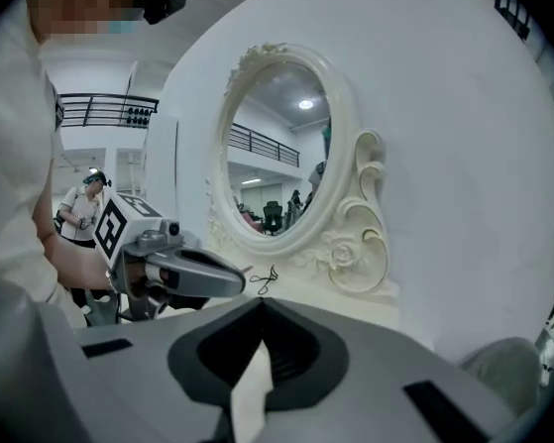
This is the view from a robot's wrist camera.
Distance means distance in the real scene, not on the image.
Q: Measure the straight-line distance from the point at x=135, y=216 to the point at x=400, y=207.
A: About 40.5 cm
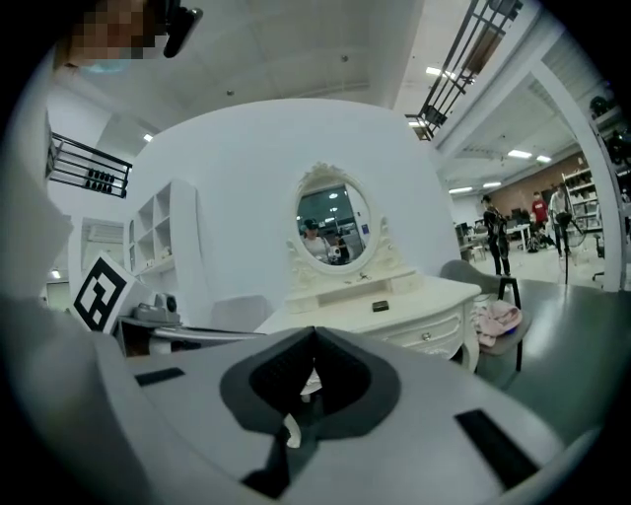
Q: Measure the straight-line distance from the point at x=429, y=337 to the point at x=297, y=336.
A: About 58.1 cm
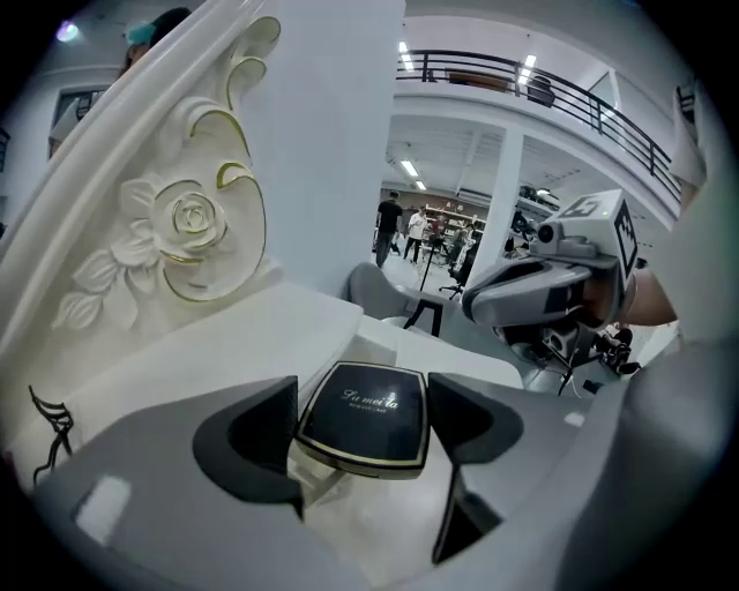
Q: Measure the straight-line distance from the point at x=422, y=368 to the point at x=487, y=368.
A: About 13.1 cm
